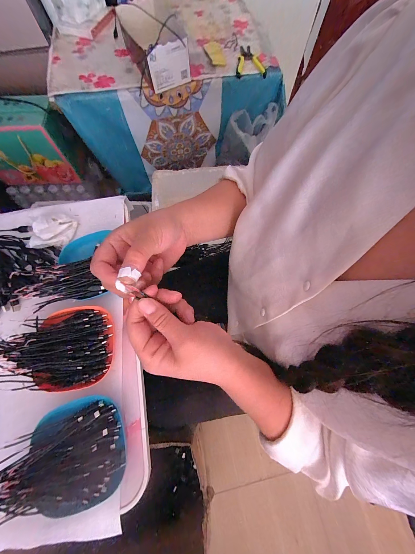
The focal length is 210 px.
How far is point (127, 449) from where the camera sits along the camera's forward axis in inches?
12.76

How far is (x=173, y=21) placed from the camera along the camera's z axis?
577mm

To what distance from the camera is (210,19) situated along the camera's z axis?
2.445 ft

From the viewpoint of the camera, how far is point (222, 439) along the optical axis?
28.78 inches

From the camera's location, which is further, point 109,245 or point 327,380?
point 109,245

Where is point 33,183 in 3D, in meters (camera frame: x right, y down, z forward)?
(-0.725, -0.387, 0.860)

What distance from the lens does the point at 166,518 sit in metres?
0.561

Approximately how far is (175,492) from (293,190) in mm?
849

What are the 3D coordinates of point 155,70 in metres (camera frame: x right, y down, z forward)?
(-0.144, -0.575, 0.578)

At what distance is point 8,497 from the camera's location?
0.280 metres

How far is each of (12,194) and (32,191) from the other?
0.305 ft

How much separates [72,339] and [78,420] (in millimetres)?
129

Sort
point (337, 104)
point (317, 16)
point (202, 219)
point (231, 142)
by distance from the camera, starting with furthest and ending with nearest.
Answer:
1. point (317, 16)
2. point (231, 142)
3. point (202, 219)
4. point (337, 104)

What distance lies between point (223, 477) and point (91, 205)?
0.923 meters

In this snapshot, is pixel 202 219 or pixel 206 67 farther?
pixel 206 67

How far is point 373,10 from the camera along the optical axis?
0.171 m

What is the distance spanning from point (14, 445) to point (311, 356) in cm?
44.0

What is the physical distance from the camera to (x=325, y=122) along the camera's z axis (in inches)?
7.72

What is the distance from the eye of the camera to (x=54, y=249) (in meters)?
0.454

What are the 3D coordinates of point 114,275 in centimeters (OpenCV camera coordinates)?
(-9.0, -0.2, 20.0)

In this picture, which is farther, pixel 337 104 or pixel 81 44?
pixel 81 44

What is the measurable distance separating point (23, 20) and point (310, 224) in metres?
1.048

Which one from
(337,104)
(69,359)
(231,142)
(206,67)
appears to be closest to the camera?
(337,104)
